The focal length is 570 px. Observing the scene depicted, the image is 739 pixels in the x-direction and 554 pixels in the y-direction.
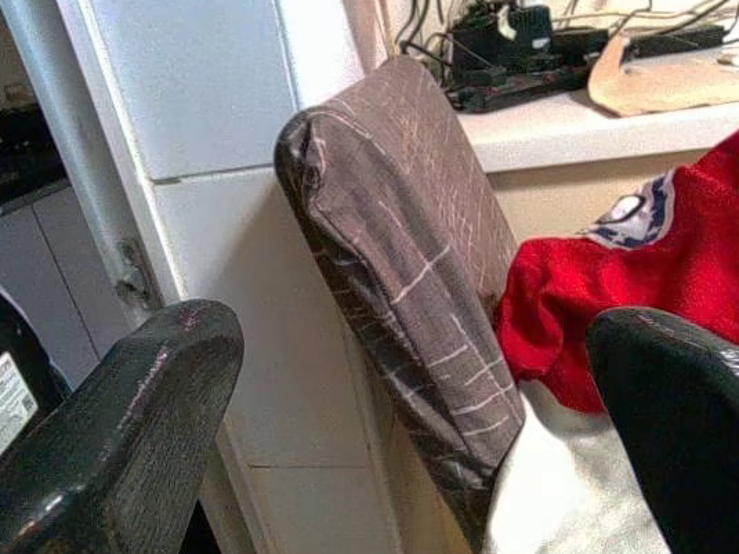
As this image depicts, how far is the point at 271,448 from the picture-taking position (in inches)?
20.51

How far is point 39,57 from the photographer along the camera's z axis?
0.374m

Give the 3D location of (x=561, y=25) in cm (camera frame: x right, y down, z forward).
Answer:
(32.3, -42.3, 93.6)

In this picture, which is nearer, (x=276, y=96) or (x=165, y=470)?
(x=165, y=470)

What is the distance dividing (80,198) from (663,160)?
1.833 feet

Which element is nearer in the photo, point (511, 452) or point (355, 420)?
point (511, 452)

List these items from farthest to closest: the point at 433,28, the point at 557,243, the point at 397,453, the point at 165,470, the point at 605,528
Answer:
the point at 433,28 > the point at 397,453 > the point at 557,243 > the point at 605,528 > the point at 165,470

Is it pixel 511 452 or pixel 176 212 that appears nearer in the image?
pixel 511 452

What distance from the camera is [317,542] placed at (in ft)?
1.890

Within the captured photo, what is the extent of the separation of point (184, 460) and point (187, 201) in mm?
364

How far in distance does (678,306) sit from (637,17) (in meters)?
0.814

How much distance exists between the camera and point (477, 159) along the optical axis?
583 mm

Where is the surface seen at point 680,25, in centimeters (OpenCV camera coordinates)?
(50.0, -40.5, 89.5)

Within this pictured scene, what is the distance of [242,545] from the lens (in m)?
0.590

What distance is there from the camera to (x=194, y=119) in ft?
1.275

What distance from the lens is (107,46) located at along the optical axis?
14.75 inches

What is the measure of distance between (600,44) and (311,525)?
0.728m

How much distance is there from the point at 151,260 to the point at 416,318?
24.4 cm

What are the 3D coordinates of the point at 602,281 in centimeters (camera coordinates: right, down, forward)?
(13.3, 0.2, 31.9)

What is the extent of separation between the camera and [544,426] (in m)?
0.318

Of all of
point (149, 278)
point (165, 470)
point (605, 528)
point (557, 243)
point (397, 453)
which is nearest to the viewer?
point (165, 470)

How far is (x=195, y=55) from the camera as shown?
1.215 feet

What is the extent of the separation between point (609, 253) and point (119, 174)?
1.125ft
